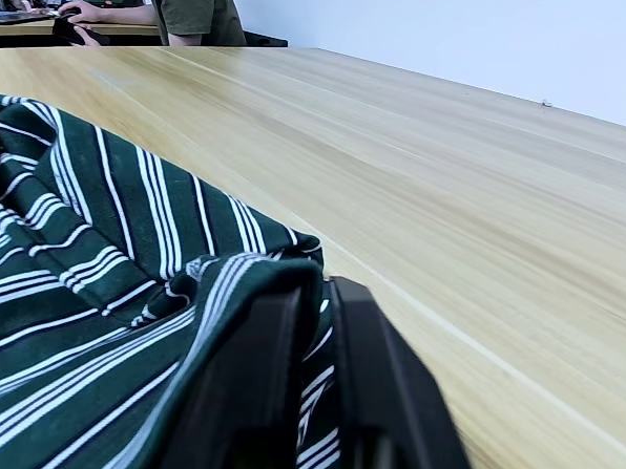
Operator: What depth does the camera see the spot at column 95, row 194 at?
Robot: 177 millimetres
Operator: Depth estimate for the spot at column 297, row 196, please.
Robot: 276 millimetres
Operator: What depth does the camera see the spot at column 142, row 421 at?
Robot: 108 millimetres
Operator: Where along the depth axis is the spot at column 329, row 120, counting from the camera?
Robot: 464 millimetres
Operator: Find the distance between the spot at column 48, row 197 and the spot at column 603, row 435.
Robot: 303 millimetres
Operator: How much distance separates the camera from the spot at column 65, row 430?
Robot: 105 millimetres
